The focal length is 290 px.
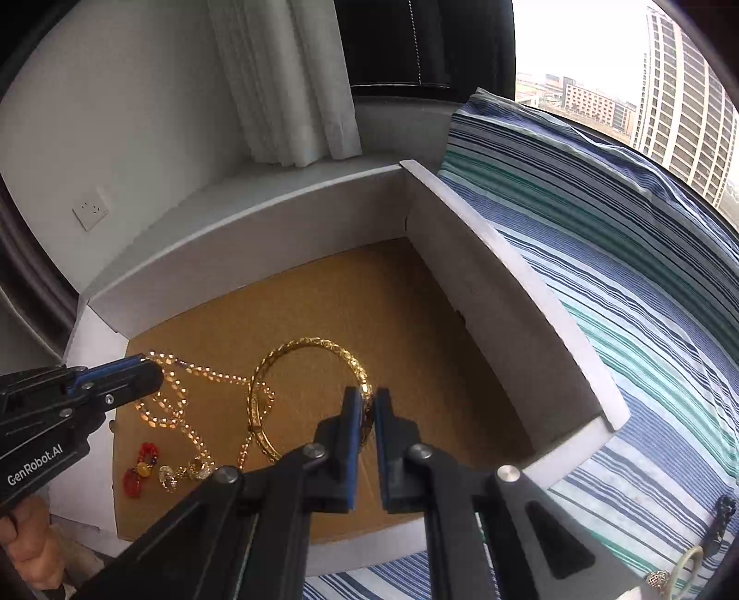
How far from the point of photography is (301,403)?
23.6 cm

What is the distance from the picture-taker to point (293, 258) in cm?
33.1

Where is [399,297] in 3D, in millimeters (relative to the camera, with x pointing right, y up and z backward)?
(35, 22, -291)

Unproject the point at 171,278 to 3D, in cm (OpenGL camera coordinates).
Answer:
(-23.7, 4.9, -28.5)

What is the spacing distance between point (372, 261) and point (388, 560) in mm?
293

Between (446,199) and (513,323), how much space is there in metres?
0.119

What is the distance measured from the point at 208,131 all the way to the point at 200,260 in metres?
0.582

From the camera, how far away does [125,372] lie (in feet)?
0.345

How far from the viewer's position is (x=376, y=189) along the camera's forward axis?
0.939ft

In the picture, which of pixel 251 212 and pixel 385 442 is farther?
pixel 251 212

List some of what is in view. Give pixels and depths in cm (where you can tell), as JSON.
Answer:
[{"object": "box", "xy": [508, 286], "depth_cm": 17.0}, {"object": "necklace", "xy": [180, 390]}, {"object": "gold bangle", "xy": [276, 369]}, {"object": "pale bangle", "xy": [688, 565]}, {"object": "striped blue-green cloth", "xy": [647, 276]}]

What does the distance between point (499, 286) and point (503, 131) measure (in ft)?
1.063

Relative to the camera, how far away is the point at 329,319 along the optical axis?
0.288m

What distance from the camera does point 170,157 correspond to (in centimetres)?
53.2

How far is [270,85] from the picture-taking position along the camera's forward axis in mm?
406

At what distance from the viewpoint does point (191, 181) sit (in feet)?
2.041

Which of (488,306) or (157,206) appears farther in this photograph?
(157,206)

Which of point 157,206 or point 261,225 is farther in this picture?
point 157,206
